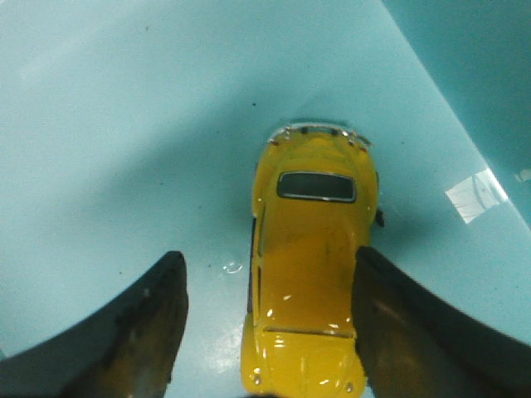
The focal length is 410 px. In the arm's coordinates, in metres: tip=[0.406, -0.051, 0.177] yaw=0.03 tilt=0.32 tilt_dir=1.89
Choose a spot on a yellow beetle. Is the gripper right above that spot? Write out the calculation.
Yellow beetle: at (316, 182)
Where the gripper would land: (267, 285)
Offset right in the picture ~ 0.015 m
Offset up in the picture ~ 0.033 m
Picture right, in the arm's axes = (cos(yaw), sin(yaw)) = (cos(0.03), sin(0.03)) = (1.000, 0.030)
Picture up, in the arm's axes = (-sin(yaw), cos(yaw)) = (-0.030, 1.000)
Move = offset right * picture right + offset up * picture up = 0.015 * (1.000, 0.030) + 0.033 * (-0.030, 1.000) = (0.014, 0.033) m
Goal = tip + move = (0.406, -0.051) + (0.014, 0.033) = (0.420, -0.018) m
Length of the move = sqrt(0.014**2 + 0.033**2) = 0.036 m
Lined up (within 0.02 m)? 0.036 >= 0.02, so no
